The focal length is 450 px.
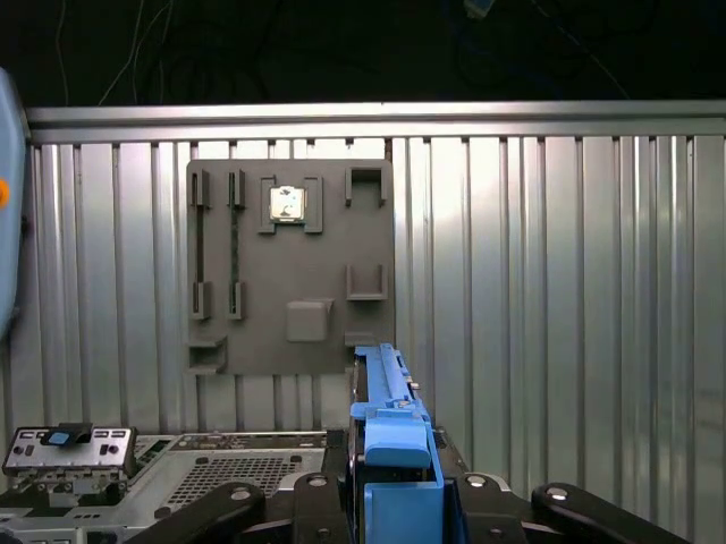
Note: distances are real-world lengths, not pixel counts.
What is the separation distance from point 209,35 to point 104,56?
1.014 feet

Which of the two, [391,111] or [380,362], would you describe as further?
[391,111]

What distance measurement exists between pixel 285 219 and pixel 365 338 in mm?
141

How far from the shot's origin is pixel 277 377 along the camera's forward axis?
46.6 centimetres

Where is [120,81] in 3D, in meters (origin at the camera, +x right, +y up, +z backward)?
(-0.704, 0.573, -1.289)

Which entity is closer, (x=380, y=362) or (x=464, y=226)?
(x=380, y=362)

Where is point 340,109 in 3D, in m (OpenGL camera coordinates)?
(-0.023, 0.174, -0.461)

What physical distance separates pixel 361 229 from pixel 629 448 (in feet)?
1.21

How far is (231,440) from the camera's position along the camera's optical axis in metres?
0.43

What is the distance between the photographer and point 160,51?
4.229 feet

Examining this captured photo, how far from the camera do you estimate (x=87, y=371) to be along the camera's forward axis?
46.1cm

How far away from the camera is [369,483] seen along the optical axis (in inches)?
4.64

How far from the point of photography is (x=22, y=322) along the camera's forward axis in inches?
17.96

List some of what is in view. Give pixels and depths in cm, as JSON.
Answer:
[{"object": "grey fixture plate", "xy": [289, 273], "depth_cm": 45.4}, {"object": "blue carrier rail", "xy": [388, 425], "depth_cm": 12.6}]

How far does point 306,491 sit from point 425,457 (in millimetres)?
32

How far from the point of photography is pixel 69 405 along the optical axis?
461mm

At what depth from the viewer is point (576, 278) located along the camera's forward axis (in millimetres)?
471
